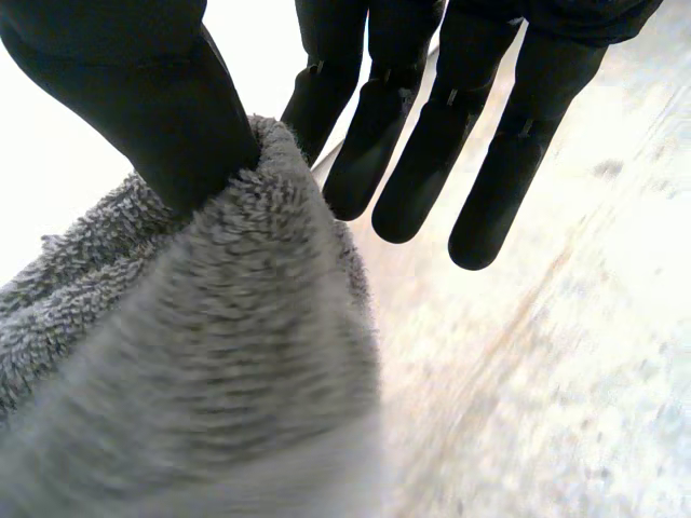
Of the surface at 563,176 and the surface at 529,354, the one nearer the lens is the surface at 529,354.
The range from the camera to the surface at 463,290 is 73.1 cm.
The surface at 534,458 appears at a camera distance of 56.0 cm.
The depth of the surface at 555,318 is 65.0 cm.
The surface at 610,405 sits 56.0 cm from the camera.
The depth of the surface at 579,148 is 80.4 cm.
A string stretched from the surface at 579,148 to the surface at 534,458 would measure 56.7 cm.
